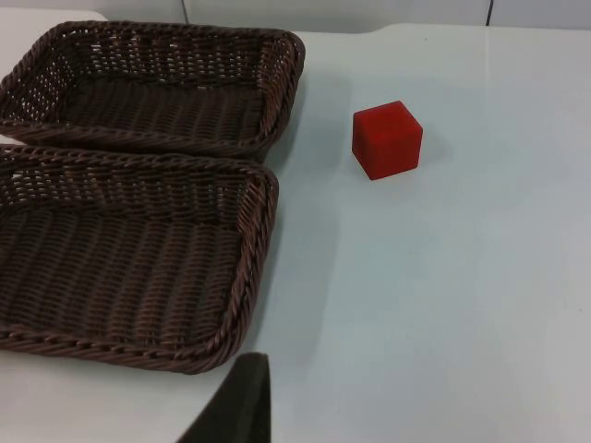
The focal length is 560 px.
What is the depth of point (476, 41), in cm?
68.3
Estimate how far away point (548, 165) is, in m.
0.539
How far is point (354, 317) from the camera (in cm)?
44.3
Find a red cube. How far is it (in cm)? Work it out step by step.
Location: (386, 131)
Edge pixels: (353, 149), (422, 130)
Span in the image = sqrt((422 - 353)^2 + (149 - 130)^2) = 72 px
Real span: about 7.1 cm
Depth = focal length * real span / span in the image = 560 * 7.1 / 72 = 55.2 cm
